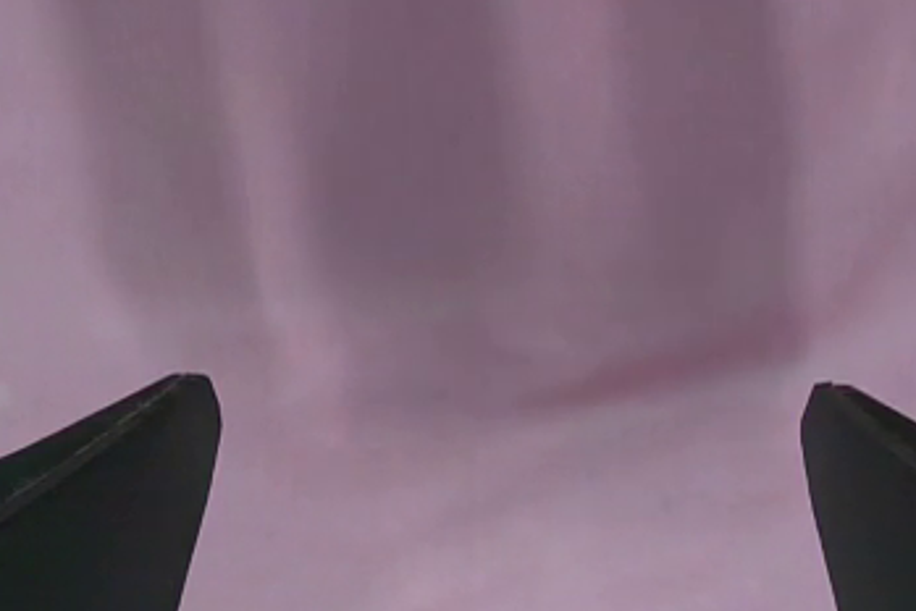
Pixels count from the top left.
the pink cloth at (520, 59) separation from fingertips - 6.0 cm
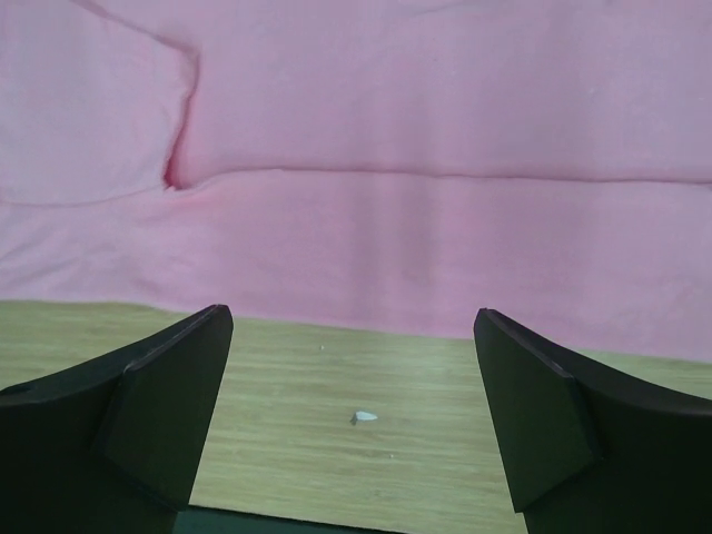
the pink cloth at (374, 99) separation from fingertips - 20.3 cm
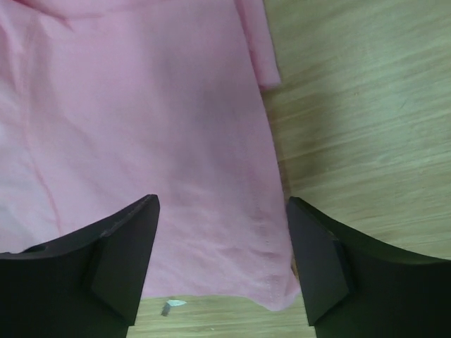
the pink cloth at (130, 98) separation from fingertips - 7.7 cm
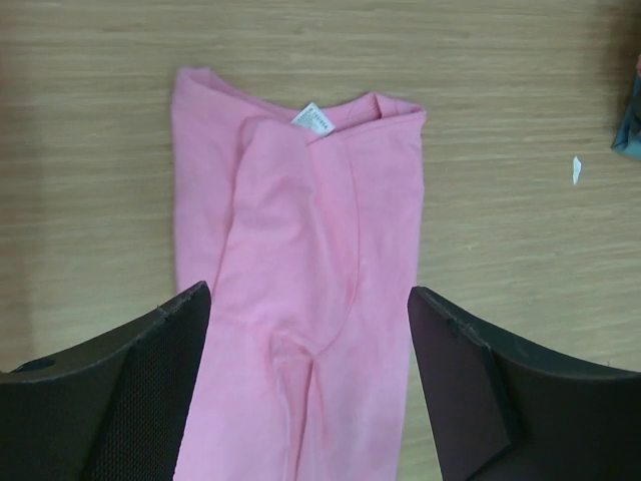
the small white scrap at (577, 165) separation from fingertips - 39.9 cm
